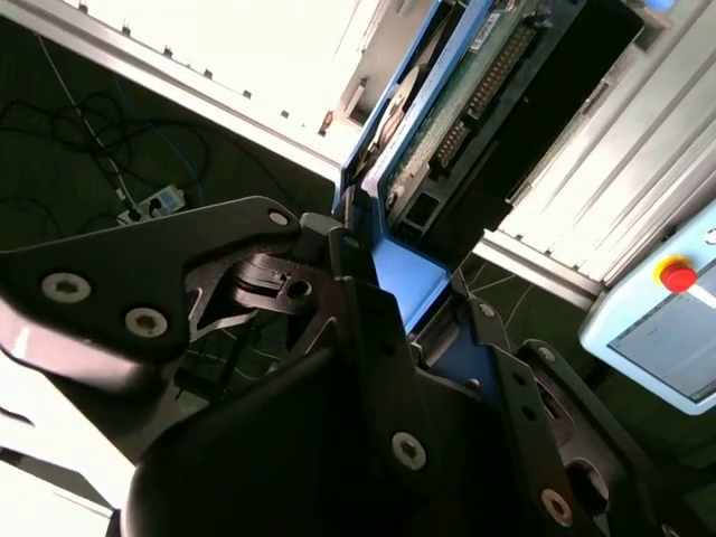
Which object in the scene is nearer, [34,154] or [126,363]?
[126,363]

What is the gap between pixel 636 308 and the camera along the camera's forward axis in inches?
19.01

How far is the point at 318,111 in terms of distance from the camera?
432 millimetres

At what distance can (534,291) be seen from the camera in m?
1.520

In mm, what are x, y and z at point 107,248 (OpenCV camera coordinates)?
(-43, -3, 76)

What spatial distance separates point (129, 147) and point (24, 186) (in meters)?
0.392

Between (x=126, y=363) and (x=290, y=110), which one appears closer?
(x=126, y=363)

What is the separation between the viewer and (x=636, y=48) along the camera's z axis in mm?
349

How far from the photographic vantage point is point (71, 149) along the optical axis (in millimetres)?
1328

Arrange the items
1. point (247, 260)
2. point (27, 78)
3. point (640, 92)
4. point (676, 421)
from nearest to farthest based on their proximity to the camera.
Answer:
point (247, 260)
point (640, 92)
point (27, 78)
point (676, 421)

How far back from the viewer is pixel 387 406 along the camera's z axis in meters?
0.072

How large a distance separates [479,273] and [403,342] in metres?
1.461

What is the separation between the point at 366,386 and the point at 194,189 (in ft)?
4.674

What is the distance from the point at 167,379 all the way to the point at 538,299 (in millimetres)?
1613

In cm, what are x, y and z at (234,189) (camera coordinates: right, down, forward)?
(-37.9, -23.8, 137.1)

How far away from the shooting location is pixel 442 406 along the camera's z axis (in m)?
0.087

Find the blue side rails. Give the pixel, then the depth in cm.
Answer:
(408, 285), 13.2 cm

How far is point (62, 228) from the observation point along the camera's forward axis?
1454mm
